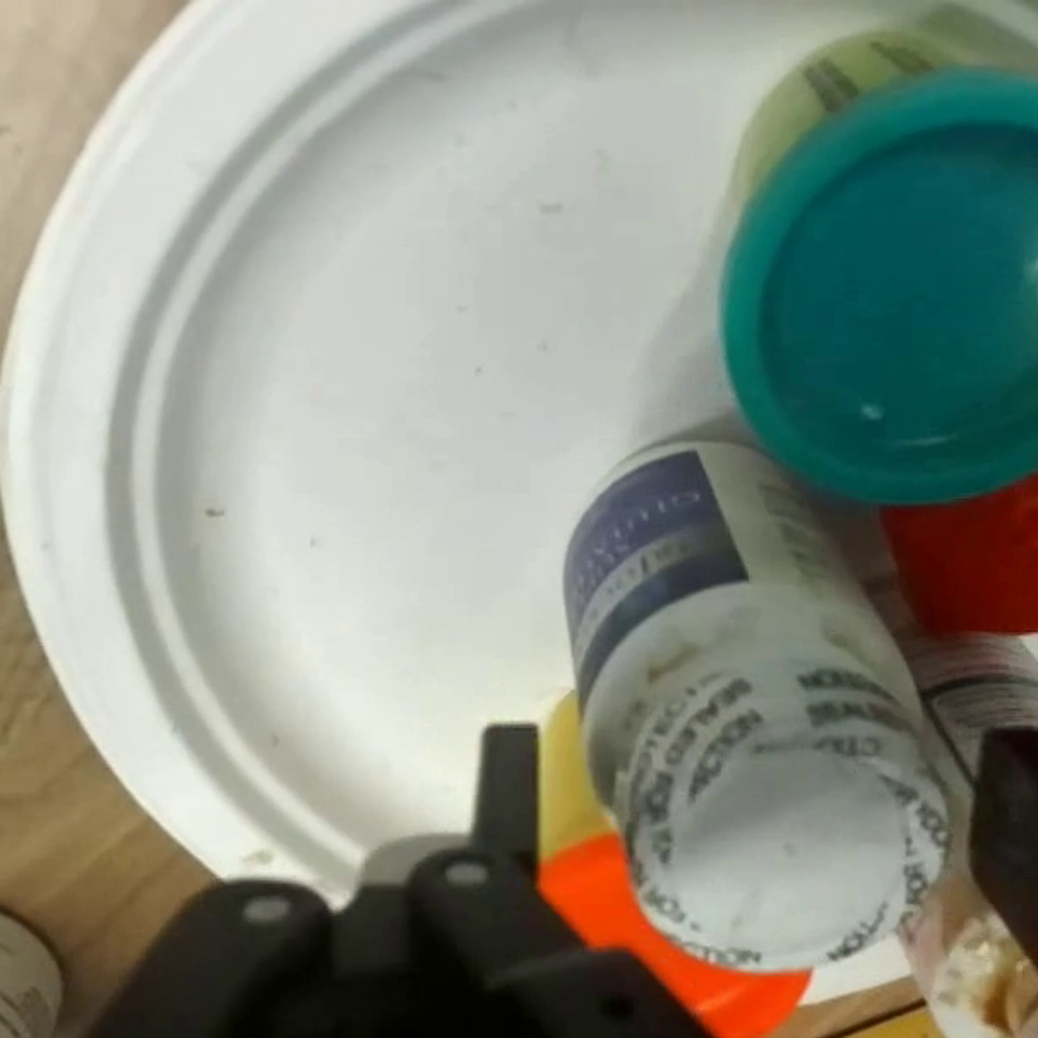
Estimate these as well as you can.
Could you tell me whether the white plastic bottle at (x=725, y=660) would fit into a gap 0.02 m wide? Return a boolean.
=> false
Depth of the white plastic bottle at (x=725, y=660) from the viewer, in meters? Tell me briefly.
=> Depth: 0.154 m.
please estimate depth for the round white plate at (x=394, y=430)
Give it in meters. Tell me briefly.
=> Depth: 0.211 m.
Measure the straight-line distance from the round white plate at (x=394, y=430) to the white plastic bottle at (x=725, y=660). Give it in meters. Tell me briefly.
=> Roughly 0.083 m.
